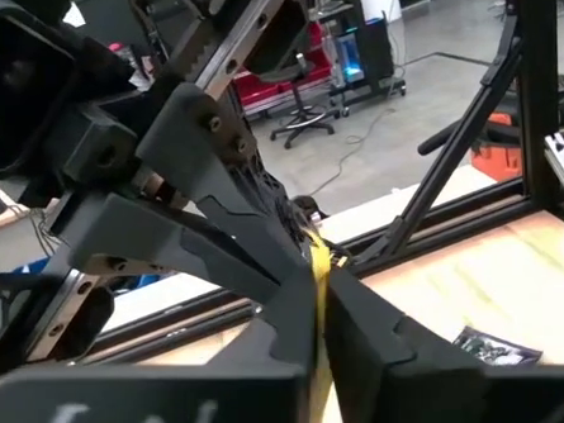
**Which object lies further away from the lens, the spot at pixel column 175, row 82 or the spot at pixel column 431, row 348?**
The spot at pixel column 175, row 82 lies farther out.

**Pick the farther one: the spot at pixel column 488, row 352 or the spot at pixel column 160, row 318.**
I think the spot at pixel column 160, row 318.

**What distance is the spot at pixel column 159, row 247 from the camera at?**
I'd say 0.133 m.

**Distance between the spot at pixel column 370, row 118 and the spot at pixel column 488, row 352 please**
~3.397 m

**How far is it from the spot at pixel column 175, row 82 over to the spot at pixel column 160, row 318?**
About 0.523 m, straight-line.

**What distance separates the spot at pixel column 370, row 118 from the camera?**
It's 3.609 m away.

